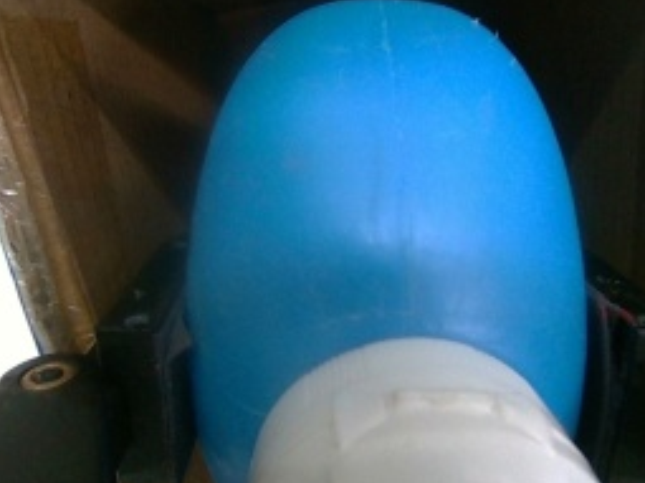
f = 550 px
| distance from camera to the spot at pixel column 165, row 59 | 135 millimetres |
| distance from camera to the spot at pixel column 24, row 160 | 71 millimetres |
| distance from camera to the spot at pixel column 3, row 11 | 69 millimetres |
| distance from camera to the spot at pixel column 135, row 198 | 91 millimetres |
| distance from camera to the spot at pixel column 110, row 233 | 77 millimetres |
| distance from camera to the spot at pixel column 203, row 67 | 174 millimetres |
